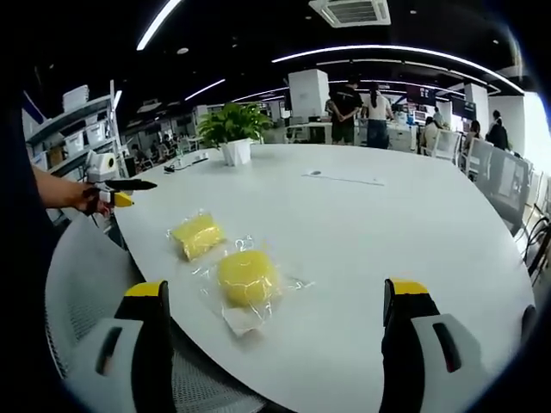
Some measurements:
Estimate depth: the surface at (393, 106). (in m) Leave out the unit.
4.368
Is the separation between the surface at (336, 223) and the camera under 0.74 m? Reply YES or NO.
YES
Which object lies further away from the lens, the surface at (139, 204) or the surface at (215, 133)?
surface at (215, 133)
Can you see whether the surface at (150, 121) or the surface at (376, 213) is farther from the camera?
surface at (150, 121)
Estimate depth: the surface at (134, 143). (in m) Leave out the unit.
4.315
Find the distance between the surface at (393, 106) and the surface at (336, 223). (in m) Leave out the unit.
6.311
